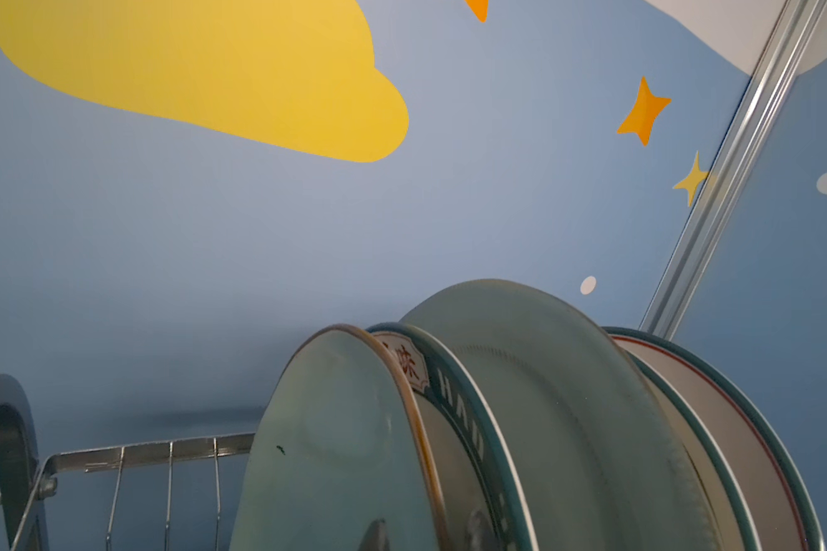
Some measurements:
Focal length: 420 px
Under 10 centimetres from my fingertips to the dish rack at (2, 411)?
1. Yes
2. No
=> 2
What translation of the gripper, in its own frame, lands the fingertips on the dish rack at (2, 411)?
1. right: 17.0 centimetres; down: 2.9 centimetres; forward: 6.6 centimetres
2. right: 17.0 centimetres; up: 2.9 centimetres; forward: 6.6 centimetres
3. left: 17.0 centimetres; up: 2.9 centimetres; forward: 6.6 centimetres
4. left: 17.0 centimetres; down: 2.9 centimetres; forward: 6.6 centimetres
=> 4
